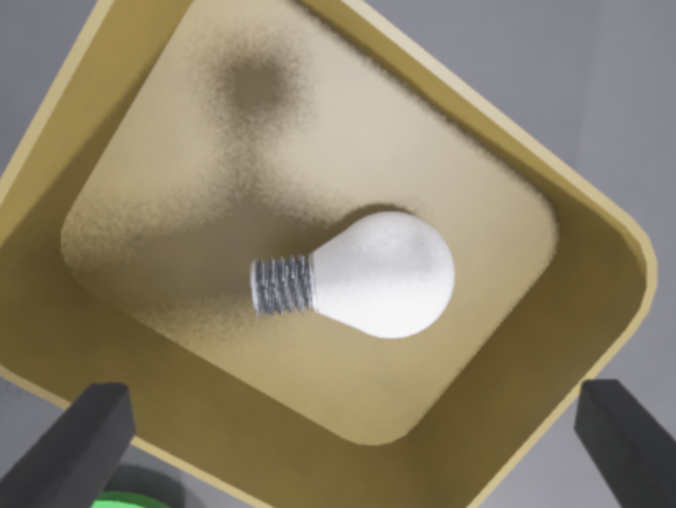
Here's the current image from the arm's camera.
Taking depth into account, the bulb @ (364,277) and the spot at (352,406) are 100 millimeters apart.
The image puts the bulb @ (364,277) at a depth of 211 millimeters.
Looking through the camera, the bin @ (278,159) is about 247 millimeters away.
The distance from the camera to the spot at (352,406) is 283 millimeters.
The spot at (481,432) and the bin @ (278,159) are 149 millimeters apart.
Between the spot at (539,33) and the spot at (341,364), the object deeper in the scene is the spot at (341,364).
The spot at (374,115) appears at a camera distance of 243 millimeters.
